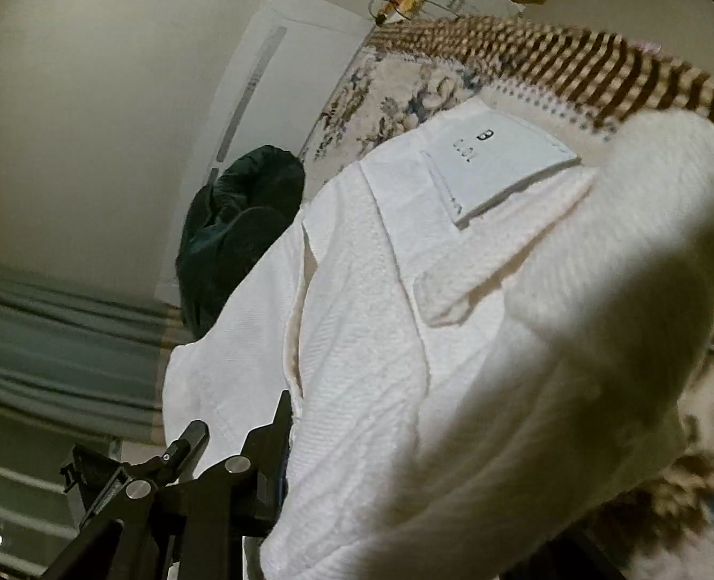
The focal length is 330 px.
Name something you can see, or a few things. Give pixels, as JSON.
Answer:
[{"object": "white label", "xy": [495, 168]}, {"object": "brown checked blanket", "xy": [575, 61]}]

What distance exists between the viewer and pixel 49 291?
136.6 centimetres

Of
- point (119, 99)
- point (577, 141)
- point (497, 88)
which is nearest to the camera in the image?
point (577, 141)

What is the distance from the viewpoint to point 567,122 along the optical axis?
0.190 meters

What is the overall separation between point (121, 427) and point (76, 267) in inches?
37.48

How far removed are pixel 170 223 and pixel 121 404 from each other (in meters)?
0.943

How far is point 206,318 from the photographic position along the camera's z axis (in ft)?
2.851

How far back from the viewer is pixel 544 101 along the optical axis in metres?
0.209

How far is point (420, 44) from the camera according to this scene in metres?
0.382

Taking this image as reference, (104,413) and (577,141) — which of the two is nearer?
(577,141)

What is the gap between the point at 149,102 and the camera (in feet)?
3.367

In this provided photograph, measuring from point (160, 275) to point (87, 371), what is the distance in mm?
673

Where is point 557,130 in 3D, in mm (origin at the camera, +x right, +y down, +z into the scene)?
(155, -125, 198)

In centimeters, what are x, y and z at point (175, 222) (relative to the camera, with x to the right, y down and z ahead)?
(-87.8, -34.7, 142.2)

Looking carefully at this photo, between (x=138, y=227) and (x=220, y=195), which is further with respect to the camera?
(x=138, y=227)

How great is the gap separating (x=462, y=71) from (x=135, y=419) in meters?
1.752

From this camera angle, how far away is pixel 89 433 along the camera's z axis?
1.061 meters

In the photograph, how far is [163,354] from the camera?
160.9 centimetres
